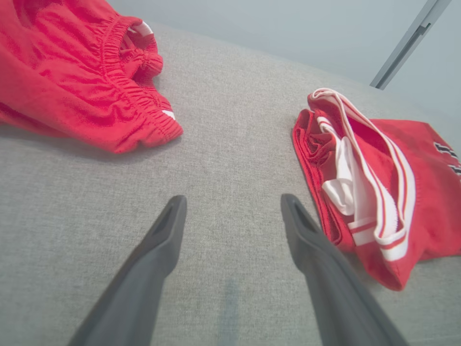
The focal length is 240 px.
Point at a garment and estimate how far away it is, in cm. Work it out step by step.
Position in the image: (412, 193)
Edges: (332, 89), (429, 258)
Apparent span = √((429 - 332)² + (258 - 89)²) = 195 px
Actual span ≈ 16.4 cm
Distance = focal length · actual span / apparent span = 240 · 16.4 / 195 = 20.2 cm
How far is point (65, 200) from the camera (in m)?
0.15
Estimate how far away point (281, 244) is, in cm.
17.5
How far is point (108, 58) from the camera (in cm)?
20.8
